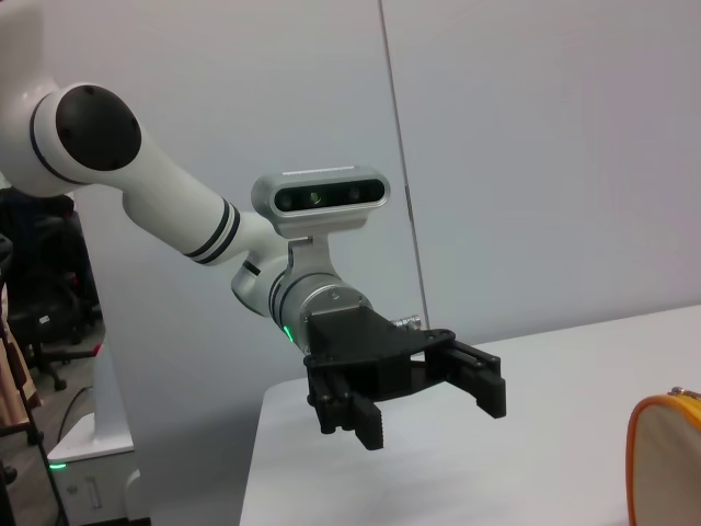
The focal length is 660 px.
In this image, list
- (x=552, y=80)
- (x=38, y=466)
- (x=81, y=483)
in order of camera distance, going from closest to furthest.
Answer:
1. (x=552, y=80)
2. (x=81, y=483)
3. (x=38, y=466)

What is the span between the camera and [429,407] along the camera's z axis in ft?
2.394

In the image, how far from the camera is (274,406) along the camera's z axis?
80.7 cm

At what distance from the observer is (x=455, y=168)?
0.850m

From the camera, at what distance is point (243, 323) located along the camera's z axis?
883 mm

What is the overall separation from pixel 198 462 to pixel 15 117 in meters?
0.608

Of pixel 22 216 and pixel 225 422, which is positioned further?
pixel 22 216

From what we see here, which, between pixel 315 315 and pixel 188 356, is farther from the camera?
pixel 188 356

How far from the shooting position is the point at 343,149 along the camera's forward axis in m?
0.842

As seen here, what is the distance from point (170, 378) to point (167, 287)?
0.127 metres

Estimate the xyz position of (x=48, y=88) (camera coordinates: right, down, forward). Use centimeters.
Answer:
(-21.7, -12.4, 47.0)

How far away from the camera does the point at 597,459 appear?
574 mm

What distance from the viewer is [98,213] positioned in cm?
84.8

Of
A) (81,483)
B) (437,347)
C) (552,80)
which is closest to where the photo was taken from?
(437,347)

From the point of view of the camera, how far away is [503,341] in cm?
89.4

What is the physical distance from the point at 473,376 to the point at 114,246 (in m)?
0.591

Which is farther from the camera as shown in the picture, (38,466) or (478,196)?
(38,466)

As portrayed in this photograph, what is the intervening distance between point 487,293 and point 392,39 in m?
0.347

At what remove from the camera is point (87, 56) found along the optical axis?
0.813m

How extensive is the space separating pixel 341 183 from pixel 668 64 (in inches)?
21.45

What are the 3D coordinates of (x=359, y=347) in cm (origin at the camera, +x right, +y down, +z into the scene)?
(0.1, 5.4, 42.7)

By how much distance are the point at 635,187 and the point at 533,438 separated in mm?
400

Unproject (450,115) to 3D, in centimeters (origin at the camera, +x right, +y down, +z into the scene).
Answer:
(11.6, -18.7, 83.4)
